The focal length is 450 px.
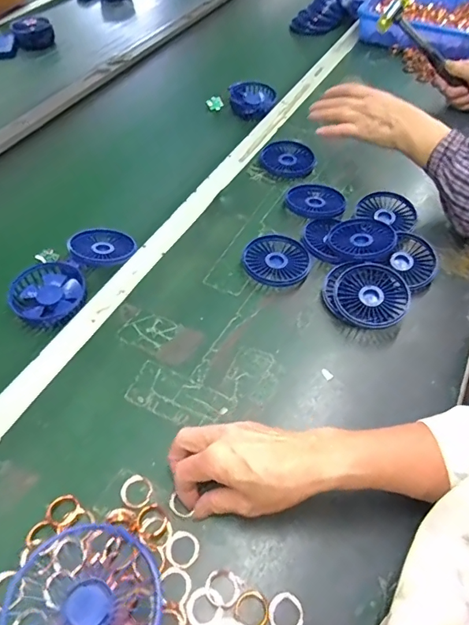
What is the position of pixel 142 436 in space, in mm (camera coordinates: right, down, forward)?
(-92, 125, 466)

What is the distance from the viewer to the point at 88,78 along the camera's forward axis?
0.915 meters

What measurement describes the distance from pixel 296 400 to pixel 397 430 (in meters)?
0.127

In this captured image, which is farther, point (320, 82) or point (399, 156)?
point (320, 82)

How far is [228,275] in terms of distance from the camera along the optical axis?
1.909ft

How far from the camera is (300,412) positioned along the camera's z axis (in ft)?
1.577

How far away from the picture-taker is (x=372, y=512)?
1.370 ft

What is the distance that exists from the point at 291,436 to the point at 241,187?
0.421 metres

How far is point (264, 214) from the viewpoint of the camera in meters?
0.651

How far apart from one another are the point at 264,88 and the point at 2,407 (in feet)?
2.311

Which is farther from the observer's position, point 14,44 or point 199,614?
point 14,44

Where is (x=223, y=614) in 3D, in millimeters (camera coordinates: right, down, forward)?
(-8, 243, 374)

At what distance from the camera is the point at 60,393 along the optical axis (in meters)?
0.488

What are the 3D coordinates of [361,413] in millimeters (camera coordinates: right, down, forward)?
(137, 109, 488)

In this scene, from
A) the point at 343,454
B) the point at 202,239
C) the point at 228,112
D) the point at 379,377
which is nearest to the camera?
the point at 343,454

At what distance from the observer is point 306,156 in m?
0.713

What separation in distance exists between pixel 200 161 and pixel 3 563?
0.677 meters

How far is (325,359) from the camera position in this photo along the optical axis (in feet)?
1.694

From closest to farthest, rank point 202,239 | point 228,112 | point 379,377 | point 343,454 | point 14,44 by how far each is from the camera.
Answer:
point 343,454 < point 379,377 < point 202,239 < point 228,112 < point 14,44

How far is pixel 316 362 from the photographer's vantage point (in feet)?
1.682

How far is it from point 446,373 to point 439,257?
168 mm

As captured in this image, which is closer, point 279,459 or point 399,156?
point 279,459

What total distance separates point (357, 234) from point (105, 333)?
345 millimetres
